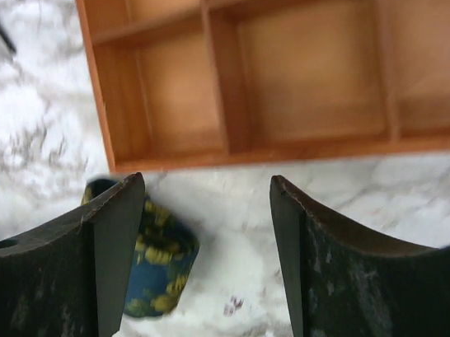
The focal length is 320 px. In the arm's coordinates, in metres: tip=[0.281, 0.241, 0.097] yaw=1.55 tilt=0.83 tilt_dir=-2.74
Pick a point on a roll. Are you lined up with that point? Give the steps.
Roll: at (153, 272)
Where the gripper would land if lowered straight down: (233, 168)
Gap right in the picture: about -0.056 m
Gap up in the picture: about -0.072 m
Picture right, in the arm's axes = (cos(yaw), sin(yaw)) = (cos(1.55), sin(1.55)) = (0.021, 1.000)
Picture up, in the arm's axes = (-sin(yaw), cos(yaw)) = (-1.000, 0.021)
Move = gap right * picture right + gap up * picture up = -0.056 * (0.021, 1.000) + (-0.072) * (-1.000, 0.021) = (0.071, -0.058) m
Goal = tip + move = (0.281, 0.241) + (0.071, -0.058) = (0.352, 0.183) m
Distance to move = sqrt(0.071^2 + (-0.058)^2) = 0.092 m
Lined up (within 0.02 m)? 0.092 >= 0.02, so no
